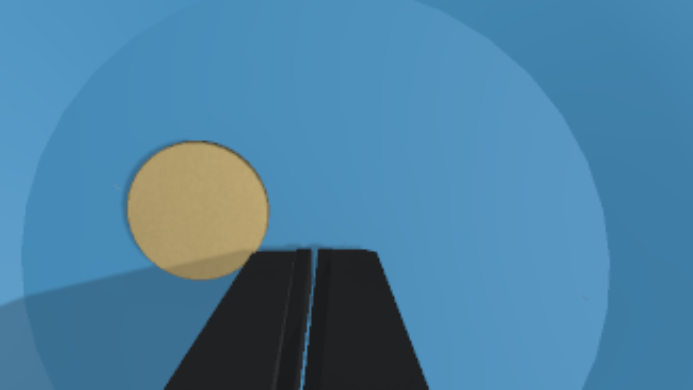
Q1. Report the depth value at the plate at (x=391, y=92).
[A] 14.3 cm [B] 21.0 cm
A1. A

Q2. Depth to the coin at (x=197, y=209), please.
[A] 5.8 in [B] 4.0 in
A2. A

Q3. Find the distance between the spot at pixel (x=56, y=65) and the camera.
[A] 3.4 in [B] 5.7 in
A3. B

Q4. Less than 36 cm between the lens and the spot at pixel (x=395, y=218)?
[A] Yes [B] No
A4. A

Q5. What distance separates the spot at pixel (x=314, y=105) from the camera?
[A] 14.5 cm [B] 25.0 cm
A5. A

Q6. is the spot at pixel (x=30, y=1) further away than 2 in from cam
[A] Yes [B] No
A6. A

